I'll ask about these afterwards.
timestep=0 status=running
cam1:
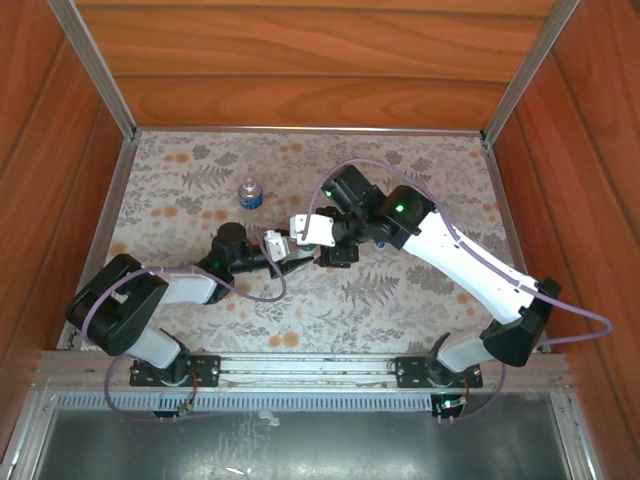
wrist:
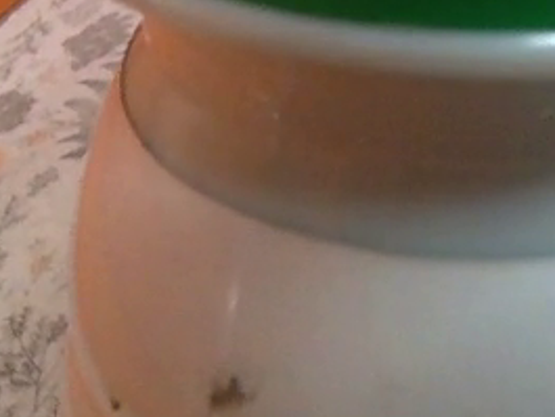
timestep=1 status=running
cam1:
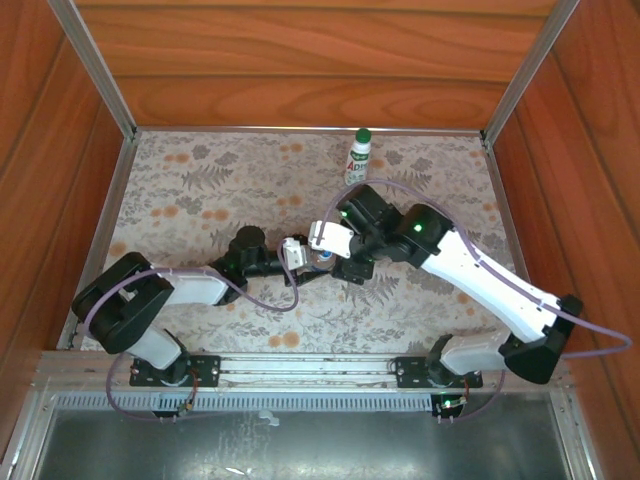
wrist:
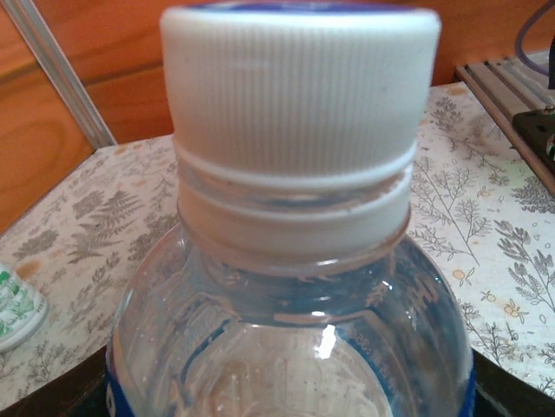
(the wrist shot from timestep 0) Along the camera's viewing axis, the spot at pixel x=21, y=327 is 14.7 inches out.
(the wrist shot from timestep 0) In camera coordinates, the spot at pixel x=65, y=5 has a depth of 25.8 inches.
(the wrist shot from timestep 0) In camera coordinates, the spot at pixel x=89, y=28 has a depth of 23.9 inches.
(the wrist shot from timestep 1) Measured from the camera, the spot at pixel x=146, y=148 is 25.5 inches away.
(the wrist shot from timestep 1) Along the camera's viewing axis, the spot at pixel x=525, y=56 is 20.5 inches out.
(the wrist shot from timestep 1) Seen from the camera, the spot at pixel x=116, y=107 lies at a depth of 28.1 inches.
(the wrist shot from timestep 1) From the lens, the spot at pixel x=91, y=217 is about 19.1 inches away.
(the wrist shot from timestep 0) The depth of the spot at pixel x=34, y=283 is 15.6 inches.
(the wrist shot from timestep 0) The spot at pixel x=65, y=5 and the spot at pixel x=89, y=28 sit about 2.5 inches from each other.
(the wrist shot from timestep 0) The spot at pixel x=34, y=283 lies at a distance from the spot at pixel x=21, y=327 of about 1.1 inches.
